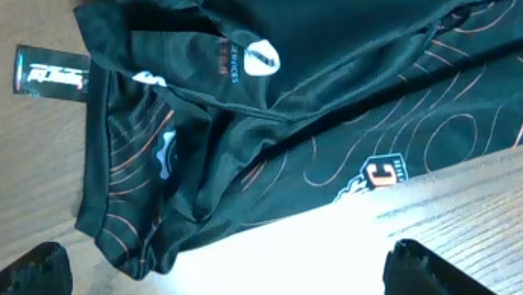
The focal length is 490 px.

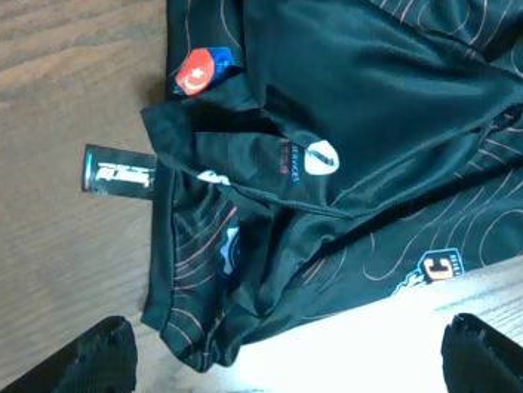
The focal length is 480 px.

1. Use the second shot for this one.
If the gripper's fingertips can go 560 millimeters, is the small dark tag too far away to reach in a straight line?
No.
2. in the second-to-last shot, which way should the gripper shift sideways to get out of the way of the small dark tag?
Right.
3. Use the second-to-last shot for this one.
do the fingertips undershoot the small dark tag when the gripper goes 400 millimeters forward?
No.
